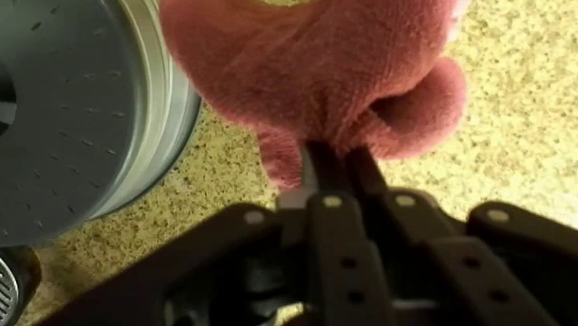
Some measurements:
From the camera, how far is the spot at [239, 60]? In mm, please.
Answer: roughly 162 millimeters
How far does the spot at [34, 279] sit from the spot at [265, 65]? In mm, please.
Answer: roughly 337 millimeters
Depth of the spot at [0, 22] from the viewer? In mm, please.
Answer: roughly 290 millimeters
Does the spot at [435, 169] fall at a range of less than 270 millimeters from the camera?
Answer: nope
